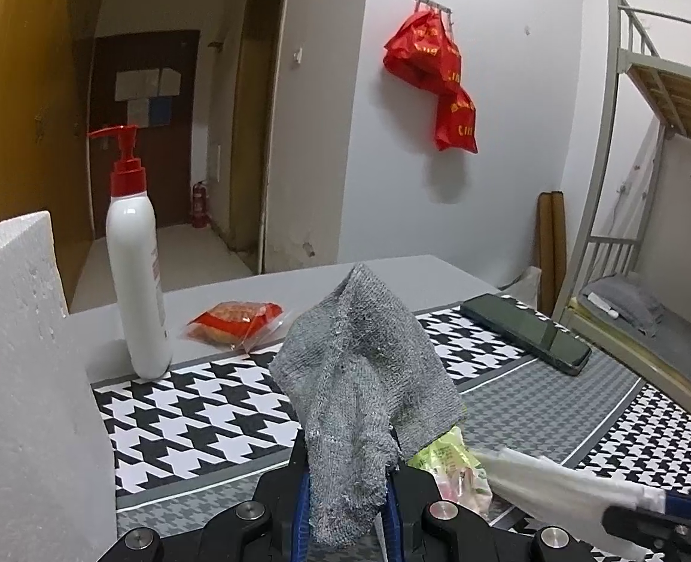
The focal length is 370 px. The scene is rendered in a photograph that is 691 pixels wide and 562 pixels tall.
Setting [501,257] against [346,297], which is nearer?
[346,297]

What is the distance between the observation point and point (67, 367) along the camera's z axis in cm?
13.9

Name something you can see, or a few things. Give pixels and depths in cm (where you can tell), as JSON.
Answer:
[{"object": "pump bottle", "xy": [137, 263], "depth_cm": 23.0}, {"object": "counter", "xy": [234, 293]}]

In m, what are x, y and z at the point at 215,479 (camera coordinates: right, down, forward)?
(-0.079, 0.116, 0.187)

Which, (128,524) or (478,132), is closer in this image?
(128,524)

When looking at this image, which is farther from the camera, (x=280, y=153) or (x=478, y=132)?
(x=280, y=153)

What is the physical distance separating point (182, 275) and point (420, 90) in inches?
73.69

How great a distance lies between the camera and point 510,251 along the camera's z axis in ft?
6.639

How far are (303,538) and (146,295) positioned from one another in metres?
0.225

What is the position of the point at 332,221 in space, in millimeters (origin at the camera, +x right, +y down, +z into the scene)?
(-49, -233, 1445)

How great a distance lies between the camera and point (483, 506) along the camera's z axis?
0.160 meters

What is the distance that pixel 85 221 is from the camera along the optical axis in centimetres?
265.6

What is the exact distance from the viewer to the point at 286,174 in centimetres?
177.3

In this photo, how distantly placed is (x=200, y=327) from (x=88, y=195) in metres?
3.476

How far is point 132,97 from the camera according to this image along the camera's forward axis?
9.064 ft

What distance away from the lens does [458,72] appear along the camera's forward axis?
1.239m

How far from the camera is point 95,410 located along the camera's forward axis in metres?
0.169

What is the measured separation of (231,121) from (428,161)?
1720mm
